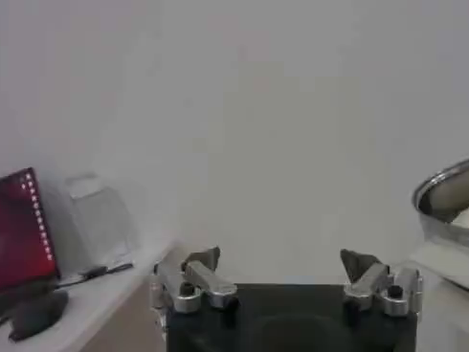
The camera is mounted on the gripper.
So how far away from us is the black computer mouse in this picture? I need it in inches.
That's 18.1 inches.
